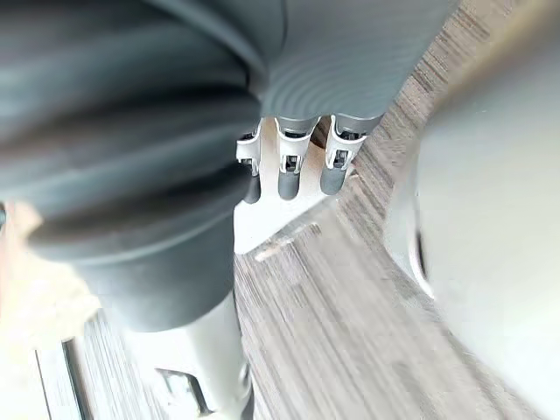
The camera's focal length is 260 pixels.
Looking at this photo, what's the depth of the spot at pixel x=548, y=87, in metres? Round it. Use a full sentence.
From the viewpoint of this photo, the spot at pixel x=548, y=87 is 0.05 metres away.
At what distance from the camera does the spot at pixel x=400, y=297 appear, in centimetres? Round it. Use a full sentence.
The spot at pixel x=400, y=297 appears at a camera distance of 53 centimetres.
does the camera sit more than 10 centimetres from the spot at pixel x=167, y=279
no
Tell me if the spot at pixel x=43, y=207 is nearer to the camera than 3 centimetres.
no
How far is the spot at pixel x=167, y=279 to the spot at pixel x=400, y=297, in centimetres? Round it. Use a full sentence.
The real-world distance between the spot at pixel x=167, y=279 and the spot at pixel x=400, y=297 is approximately 57 centimetres.
